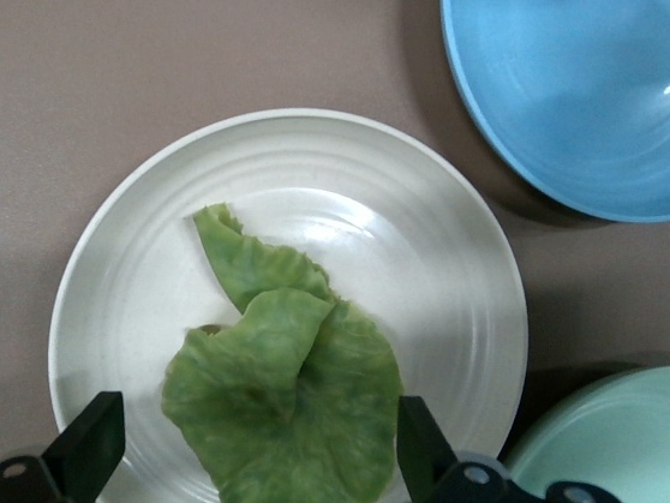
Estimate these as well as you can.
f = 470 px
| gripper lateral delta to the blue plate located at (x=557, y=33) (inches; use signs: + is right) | 5.4 |
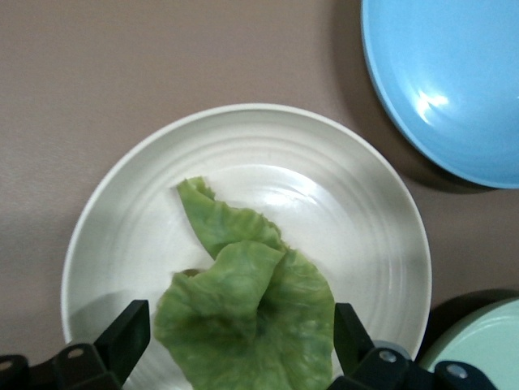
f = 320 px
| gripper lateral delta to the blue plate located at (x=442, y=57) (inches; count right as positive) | 5.0 |
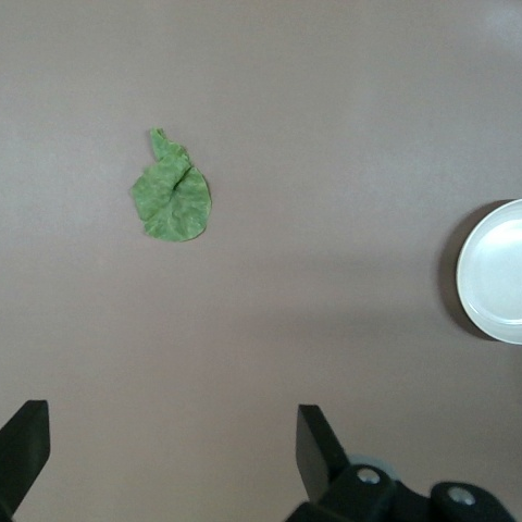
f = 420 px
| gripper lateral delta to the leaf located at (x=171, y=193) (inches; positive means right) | -1.1 |
